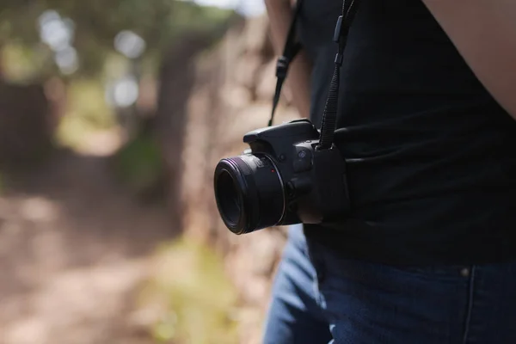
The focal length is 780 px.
the black dslr camera depth value = 29.9 inches
range to the camera lens = 29.5 inches
the spot at <244, 221> z-depth = 29.8 inches
camera depth of the spot at <408, 252> = 28.5 inches
